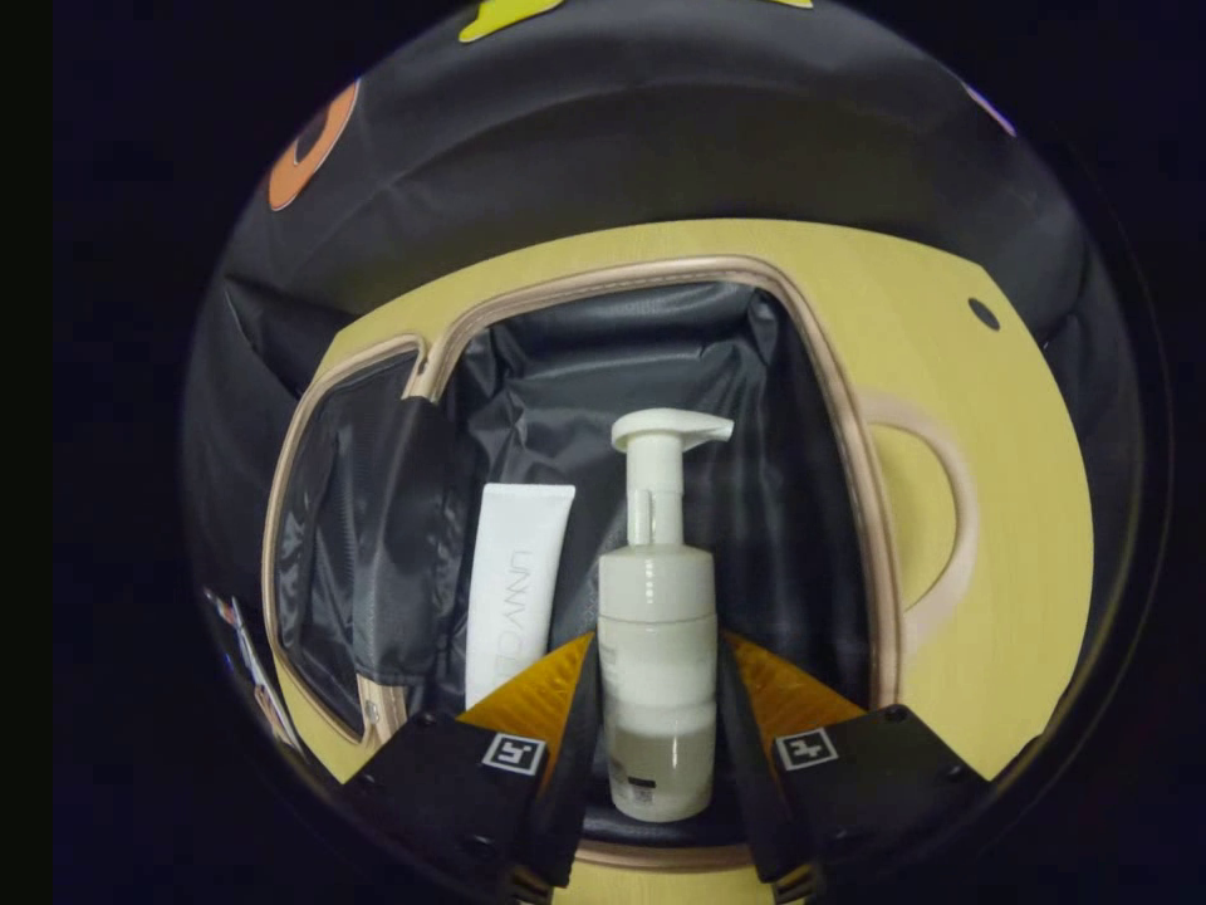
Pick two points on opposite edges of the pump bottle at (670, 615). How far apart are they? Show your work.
True size ≈ 3.5 cm
Edge pixels: (598, 611), (716, 618)
Apparent size = √((716 − 598)² + (618 − 611)²) = 118 px
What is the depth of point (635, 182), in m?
0.37
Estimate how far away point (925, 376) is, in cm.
29.0
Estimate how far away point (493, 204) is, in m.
0.36
